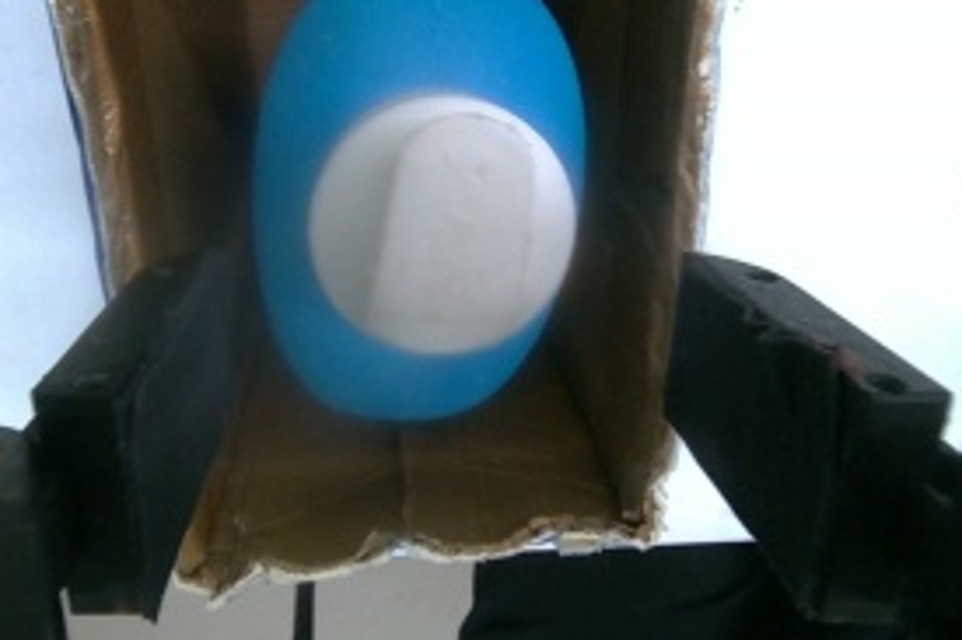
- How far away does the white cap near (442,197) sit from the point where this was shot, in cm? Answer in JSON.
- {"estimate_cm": 8.4}
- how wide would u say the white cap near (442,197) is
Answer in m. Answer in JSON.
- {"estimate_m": 0.032}
